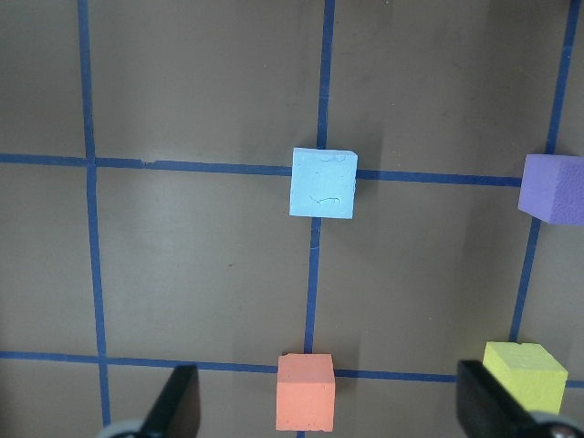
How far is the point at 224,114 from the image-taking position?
17.27 inches

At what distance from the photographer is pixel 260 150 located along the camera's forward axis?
447mm

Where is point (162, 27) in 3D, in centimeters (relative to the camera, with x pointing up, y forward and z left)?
(19.0, 42.0, 13.0)

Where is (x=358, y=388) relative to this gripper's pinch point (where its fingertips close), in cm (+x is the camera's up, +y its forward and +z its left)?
(-14.6, 35.2, -6.6)

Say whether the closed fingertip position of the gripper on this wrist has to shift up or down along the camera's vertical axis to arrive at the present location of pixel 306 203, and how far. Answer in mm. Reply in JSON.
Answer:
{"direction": "up", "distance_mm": 73}

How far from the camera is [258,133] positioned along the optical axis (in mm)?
443

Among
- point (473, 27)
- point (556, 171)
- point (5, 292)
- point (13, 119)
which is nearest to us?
point (556, 171)

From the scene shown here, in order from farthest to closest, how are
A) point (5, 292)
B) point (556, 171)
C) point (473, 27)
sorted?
1. point (5, 292)
2. point (473, 27)
3. point (556, 171)

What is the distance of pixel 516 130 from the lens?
0.436m

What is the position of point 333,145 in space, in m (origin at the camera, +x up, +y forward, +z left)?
(0.077, 0.444, -0.041)

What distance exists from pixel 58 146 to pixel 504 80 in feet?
1.527

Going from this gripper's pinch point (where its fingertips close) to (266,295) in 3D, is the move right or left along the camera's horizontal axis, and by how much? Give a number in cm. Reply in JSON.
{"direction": "left", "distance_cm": 4.3}

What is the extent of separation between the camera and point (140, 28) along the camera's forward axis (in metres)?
0.421

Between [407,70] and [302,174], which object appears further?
[407,70]

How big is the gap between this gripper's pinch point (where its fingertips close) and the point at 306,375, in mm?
316

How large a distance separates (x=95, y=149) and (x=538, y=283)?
19.98 inches

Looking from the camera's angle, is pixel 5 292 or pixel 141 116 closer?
pixel 141 116

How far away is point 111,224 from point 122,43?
0.625ft

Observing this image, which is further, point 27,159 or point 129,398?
point 129,398

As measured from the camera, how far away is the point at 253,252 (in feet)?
1.555

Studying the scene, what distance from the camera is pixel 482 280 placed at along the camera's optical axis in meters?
0.476

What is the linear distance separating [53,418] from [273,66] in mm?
505

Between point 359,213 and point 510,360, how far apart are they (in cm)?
22.4

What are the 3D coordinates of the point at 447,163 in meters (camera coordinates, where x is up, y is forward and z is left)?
(0.058, 0.446, -0.161)

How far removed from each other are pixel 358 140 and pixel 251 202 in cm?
13.1

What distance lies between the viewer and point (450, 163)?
0.446 m

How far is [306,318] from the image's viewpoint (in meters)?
0.491
